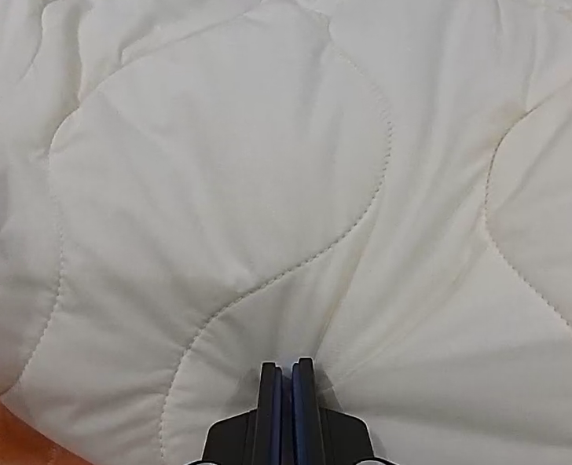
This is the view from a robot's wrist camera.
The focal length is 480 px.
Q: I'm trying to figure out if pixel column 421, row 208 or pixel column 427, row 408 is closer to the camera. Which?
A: pixel column 427, row 408
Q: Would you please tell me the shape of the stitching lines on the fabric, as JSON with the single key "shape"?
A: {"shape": "wavy curves"}
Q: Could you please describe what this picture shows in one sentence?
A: A dark gripper is pressed against a cream-white quilted fabric with curving stitched lines, and a bit of an orange-brown surface shows at the lower left.
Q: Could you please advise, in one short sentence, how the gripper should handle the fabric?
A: Pinch a fold gently and lift it slowly so the stitching isn't pulled or torn.
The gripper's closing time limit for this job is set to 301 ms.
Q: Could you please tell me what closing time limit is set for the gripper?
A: 301 ms
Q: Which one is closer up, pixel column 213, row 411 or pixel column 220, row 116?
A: pixel column 213, row 411
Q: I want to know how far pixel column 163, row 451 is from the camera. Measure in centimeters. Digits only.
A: 10.6
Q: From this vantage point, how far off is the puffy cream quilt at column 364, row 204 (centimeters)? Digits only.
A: 12.1
